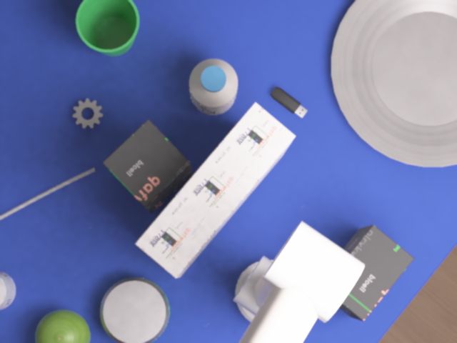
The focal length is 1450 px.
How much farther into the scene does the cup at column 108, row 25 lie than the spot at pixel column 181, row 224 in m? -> 0.29
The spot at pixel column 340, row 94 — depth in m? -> 1.81
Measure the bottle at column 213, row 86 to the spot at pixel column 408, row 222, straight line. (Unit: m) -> 0.32
